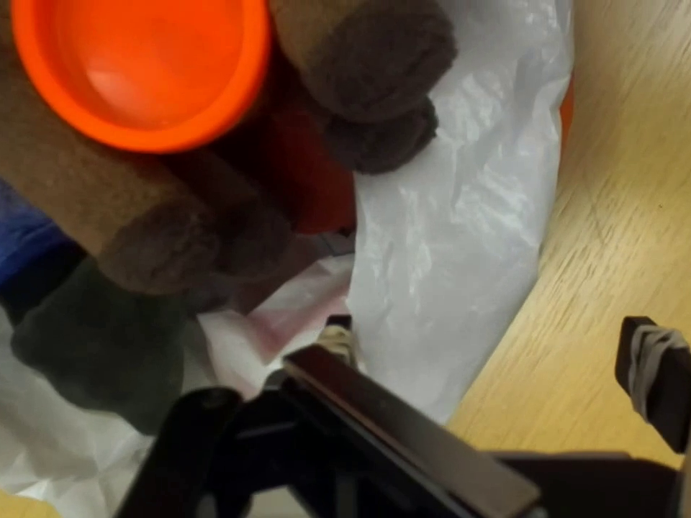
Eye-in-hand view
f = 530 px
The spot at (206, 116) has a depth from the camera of 0.116 metres.
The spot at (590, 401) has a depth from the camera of 0.247 metres.
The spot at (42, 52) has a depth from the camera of 0.113 metres.
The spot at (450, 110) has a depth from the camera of 0.151 metres.
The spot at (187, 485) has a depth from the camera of 0.083 metres.
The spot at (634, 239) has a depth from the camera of 0.230 metres.
